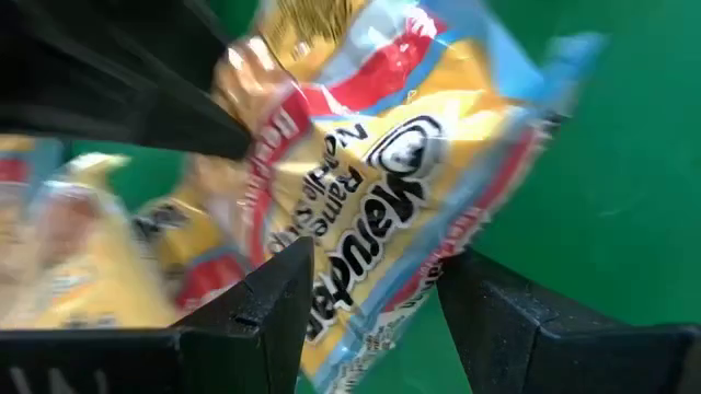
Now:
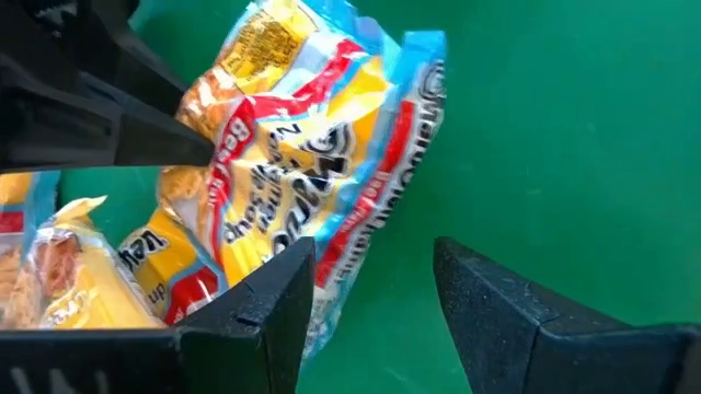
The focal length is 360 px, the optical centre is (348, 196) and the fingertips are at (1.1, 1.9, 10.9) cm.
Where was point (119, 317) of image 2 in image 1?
[128, 296]
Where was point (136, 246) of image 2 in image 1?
[157, 219]
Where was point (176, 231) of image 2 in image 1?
[200, 209]
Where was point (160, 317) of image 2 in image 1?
[174, 300]
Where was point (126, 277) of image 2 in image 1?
[140, 253]
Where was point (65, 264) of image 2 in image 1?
[75, 228]
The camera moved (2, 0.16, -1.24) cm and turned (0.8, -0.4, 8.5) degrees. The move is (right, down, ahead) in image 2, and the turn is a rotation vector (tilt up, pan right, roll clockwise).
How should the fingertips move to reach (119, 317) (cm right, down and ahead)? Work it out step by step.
Same point in image 1: (128, 296)
Lens distortion: small
With the camera's turn undone = (128, 296) rotated by (-0.8, 0.4, -8.5) degrees = (148, 332)
Disparity in x = 148 - 119 = 29 px
Pixels from centre = 148 - 348 = -200 px
Depth = (focal length * move right - pixels from centre * move ahead) / disparity = (360 * 2 - (-200) * (-1.24)) / 29 = (720 - 248) / 29 = 472 / 29 = 16.3 cm
Right of the camera ~ -10.5 cm
Down from the camera ~ 5.6 cm
Offset = (right, down, depth) - fingertips = (-10.5, 5.6, 16.3) - (1.1, 1.9, 10.9) = (-11.6, 3.7, 5.4) cm
Between the fingers? no
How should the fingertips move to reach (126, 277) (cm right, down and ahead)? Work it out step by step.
Same point in image 1: (140, 253)
Lens distortion: small
With the camera's turn undone = (140, 253) rotated by (-0.8, 0.4, -8.5) degrees = (154, 288)
Disparity in x = 154 - 126 = 28 px
Pixels from centre = 154 - 348 = -194 px
Depth = (focal length * move right - pixels from centre * move ahead) / disparity = (360 * 2 - (-194) * (-1.24)) / 28 = (720 - 240.56) / 28 = 479.44 / 28 = 17.1 cm
Right of the camera ~ -10.7 cm
Down from the camera ~ 3.9 cm
Offset = (right, down, depth) - fingertips = (-10.7, 3.9, 17.1) - (1.1, 1.9, 10.9) = (-11.8, 2.0, 6.2) cm
Between the fingers? no
